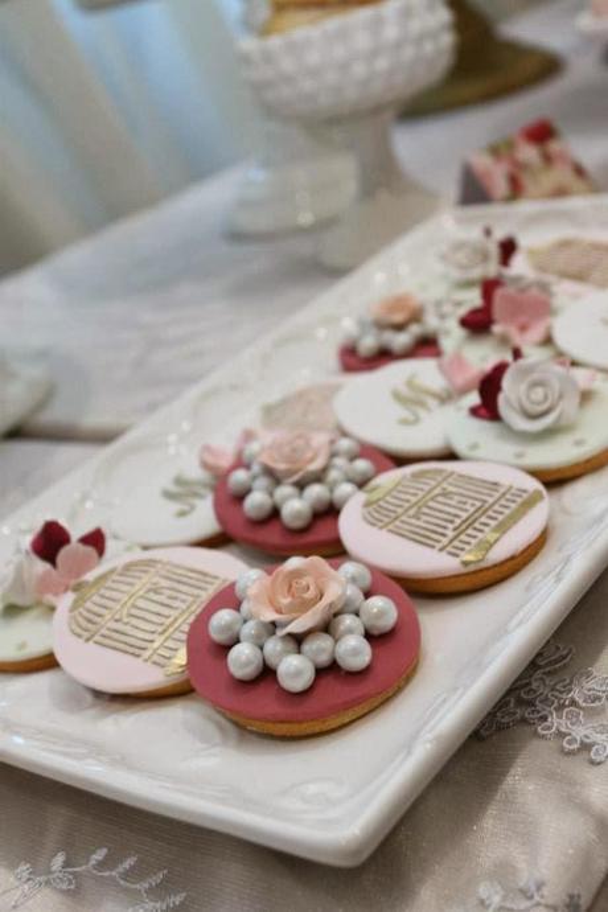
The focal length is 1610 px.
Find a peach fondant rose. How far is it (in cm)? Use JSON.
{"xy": [298, 595], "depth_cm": 48.4}
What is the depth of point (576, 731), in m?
0.47
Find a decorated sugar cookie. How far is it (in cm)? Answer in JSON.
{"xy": [304, 646], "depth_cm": 47.9}
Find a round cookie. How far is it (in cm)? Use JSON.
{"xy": [325, 685], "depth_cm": 47.3}
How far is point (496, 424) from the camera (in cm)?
58.1
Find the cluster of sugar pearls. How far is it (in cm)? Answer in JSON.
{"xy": [309, 645], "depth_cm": 47.8}
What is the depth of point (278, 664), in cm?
47.8
